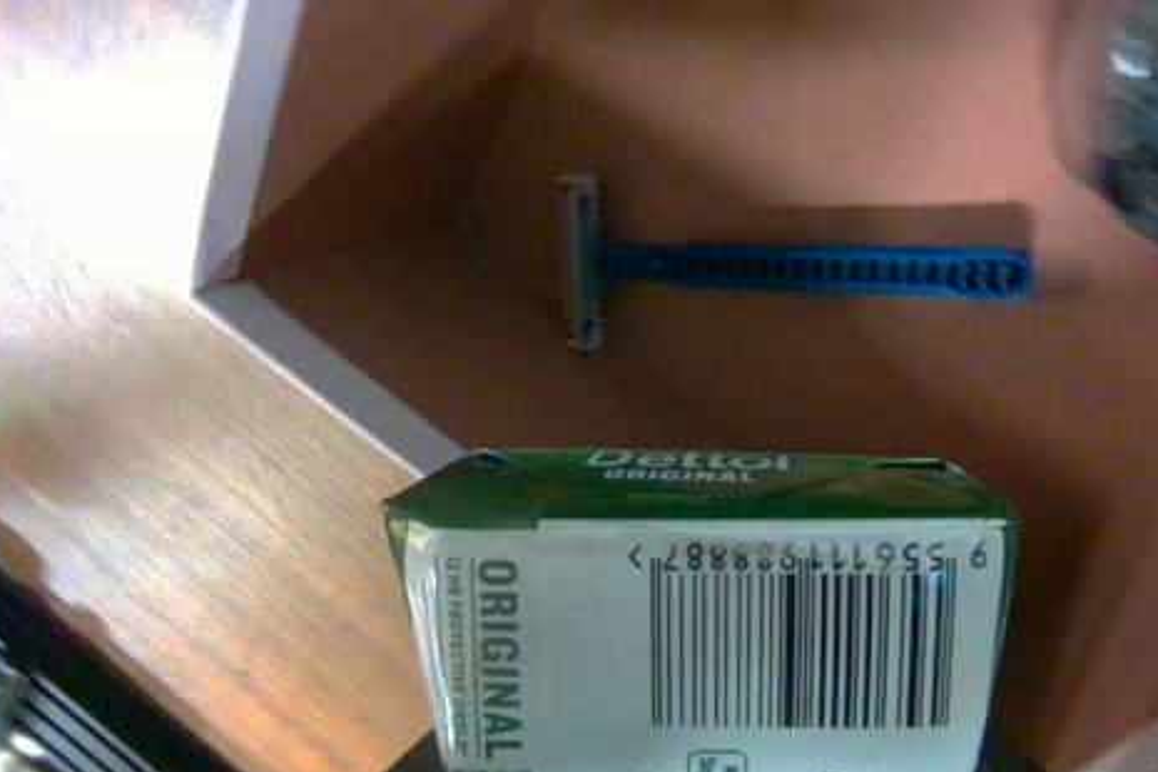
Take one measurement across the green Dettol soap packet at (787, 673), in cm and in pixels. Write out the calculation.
True span ≈ 4.8 cm
Edge pixels: (427, 673), (992, 673)
Span in pixels = 992 − 427 = 565 px
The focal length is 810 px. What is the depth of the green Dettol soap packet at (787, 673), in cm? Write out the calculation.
Distance from the camera = focal length × true span ÷ span in pixels = 810 × 4.8 ÷ 565 = 6.9 cm
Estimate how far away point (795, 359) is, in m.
0.21
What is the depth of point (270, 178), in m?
0.16
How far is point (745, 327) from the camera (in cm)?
21.6
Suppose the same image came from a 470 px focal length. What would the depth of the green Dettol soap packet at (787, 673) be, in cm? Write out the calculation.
Distance from the camera = focal length × true span ÷ span in pixels = 470 × 4.8 ÷ 565 = 4.0 cm
